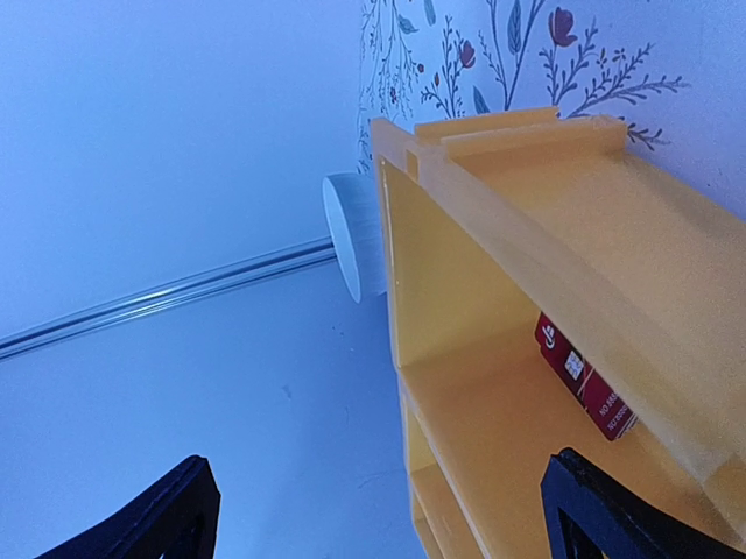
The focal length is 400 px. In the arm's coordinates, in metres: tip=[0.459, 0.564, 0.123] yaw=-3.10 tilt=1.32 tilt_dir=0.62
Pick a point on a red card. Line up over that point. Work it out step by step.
Red card: at (599, 401)
Spot straight below the gripper: (671, 345)
Offset right in the image: about 0.004 m
Offset up in the image: about -0.027 m
Image right, in the arm's axes = (cos(yaw), sin(yaw)) = (cos(-3.10), sin(-3.10)) = (-0.999, -0.042)
Image up, in the arm's axes = (-sin(yaw), cos(yaw)) = (0.042, -0.999)
Move = offset right * image right + offset up * image up = 0.004 * (-0.999, -0.042) + (-0.027) * (0.042, -0.999) = (-0.005, 0.027) m
Goal = tip + move = (0.459, 0.564) + (-0.005, 0.027) = (0.454, 0.591) m
Length of the move = sqrt((-0.005)^2 + 0.027^2) = 0.027 m
Lined up before moving (within 0.02 m)? 0.027 >= 0.02, so no
